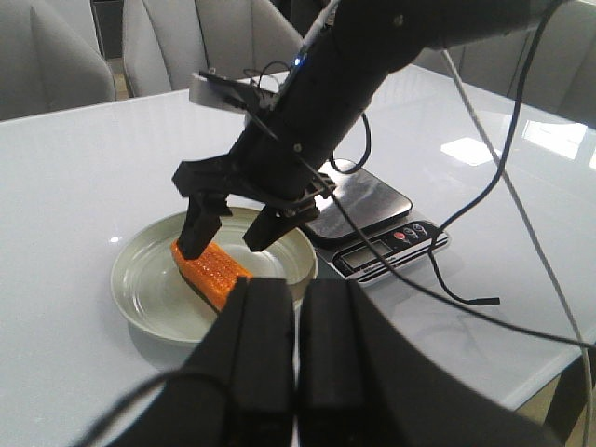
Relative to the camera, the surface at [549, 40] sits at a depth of 104.0 centimetres.
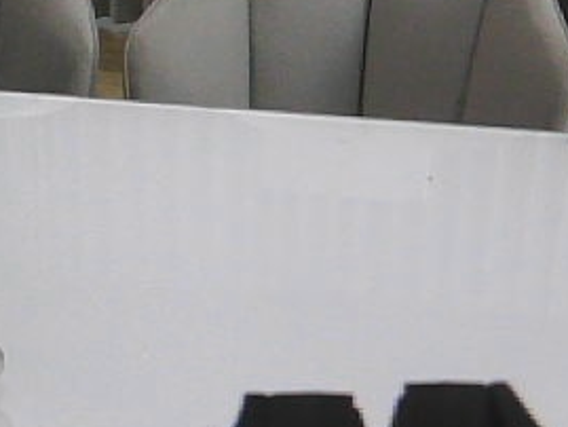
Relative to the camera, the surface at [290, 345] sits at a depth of 53.4 centimetres.
